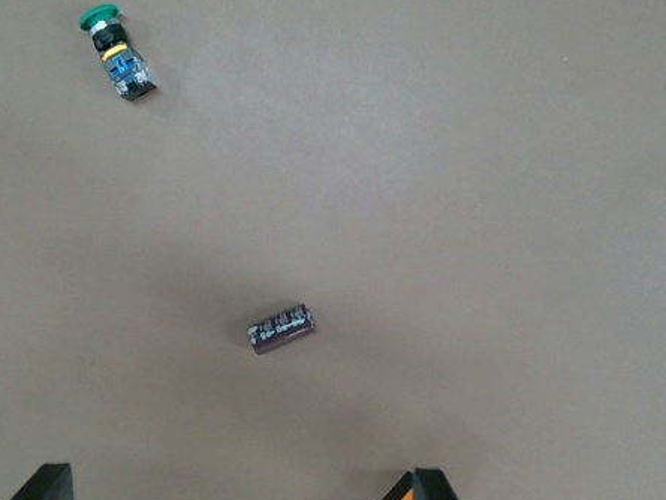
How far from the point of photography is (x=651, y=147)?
576 millimetres

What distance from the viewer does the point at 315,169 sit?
560 mm

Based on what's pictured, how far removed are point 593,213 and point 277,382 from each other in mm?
351

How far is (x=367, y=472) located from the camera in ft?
1.975

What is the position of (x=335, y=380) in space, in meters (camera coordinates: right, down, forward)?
(0.002, 0.134, 0.588)

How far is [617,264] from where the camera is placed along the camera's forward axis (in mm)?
588

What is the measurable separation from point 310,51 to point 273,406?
350 millimetres

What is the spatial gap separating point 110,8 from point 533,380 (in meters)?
0.539

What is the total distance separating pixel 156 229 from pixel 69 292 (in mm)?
111

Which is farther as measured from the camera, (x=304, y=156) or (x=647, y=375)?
(x=647, y=375)

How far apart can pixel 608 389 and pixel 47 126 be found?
616 millimetres

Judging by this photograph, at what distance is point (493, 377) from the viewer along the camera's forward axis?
0.596m

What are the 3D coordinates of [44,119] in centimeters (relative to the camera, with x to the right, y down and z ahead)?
(-27.8, -12.6, 53.9)

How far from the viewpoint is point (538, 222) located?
57.9 centimetres

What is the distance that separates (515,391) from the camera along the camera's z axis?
599 mm

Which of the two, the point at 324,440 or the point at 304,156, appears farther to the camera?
the point at 324,440

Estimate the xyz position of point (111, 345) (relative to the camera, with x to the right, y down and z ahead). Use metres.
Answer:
(-0.226, 0.097, 0.571)

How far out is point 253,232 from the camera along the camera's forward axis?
56.4 centimetres

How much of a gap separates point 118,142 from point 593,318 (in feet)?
1.630

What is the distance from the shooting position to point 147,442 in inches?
23.06

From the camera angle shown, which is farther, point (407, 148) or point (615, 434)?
point (615, 434)
